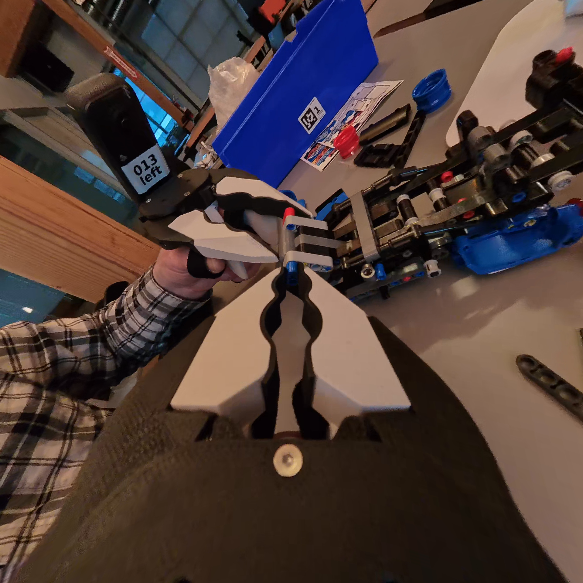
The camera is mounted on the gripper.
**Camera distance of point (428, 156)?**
22.2 centimeters.

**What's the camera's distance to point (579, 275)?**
11.9 centimeters.

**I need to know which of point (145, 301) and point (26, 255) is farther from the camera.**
Point (26, 255).

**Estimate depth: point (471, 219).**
12.3 centimeters.

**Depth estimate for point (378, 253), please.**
13.8 centimeters.

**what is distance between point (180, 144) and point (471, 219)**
591.8 centimeters.

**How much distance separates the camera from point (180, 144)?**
479.6 centimeters.

